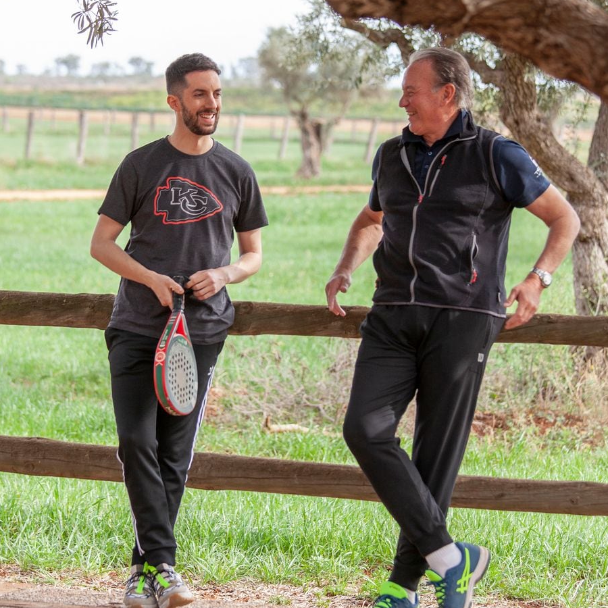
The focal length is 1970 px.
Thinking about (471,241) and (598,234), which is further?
(598,234)

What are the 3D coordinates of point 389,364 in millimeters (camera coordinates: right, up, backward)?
(300, -213, -6940)

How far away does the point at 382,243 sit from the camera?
23.8ft

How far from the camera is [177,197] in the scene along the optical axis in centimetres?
752

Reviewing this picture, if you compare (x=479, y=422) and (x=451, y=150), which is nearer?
(x=451, y=150)

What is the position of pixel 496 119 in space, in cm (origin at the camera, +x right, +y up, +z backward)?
(157, 150, -1611)

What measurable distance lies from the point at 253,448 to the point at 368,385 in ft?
23.0

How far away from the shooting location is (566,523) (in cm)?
1027

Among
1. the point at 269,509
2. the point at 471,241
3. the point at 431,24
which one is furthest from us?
the point at 269,509

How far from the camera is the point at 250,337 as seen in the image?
805 inches

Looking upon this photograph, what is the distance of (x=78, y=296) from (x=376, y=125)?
2710 inches

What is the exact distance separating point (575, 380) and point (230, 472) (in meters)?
6.99

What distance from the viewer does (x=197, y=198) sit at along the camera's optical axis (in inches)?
297

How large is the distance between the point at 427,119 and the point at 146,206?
1234 mm

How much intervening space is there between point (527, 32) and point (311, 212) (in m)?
39.3

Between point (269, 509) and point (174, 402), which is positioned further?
point (269, 509)

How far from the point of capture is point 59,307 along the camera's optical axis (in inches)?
344

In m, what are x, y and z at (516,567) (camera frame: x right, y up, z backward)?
(0.93, -1.15, -8.64)

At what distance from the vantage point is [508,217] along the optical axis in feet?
23.2

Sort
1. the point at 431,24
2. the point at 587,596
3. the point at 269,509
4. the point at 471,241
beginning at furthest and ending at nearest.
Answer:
the point at 269,509 > the point at 587,596 > the point at 471,241 > the point at 431,24

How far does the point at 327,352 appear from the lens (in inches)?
677

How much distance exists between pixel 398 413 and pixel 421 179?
32.7 inches

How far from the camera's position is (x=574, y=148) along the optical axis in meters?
17.1
